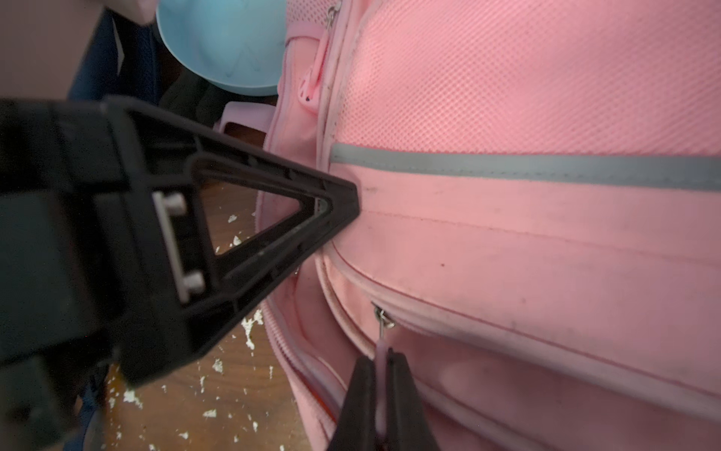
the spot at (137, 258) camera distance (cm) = 7.3
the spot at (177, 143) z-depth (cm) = 8.2
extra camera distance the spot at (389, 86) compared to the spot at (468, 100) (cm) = 2.0
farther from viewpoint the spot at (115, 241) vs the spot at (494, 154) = spot at (494, 154)
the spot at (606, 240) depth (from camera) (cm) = 7.9
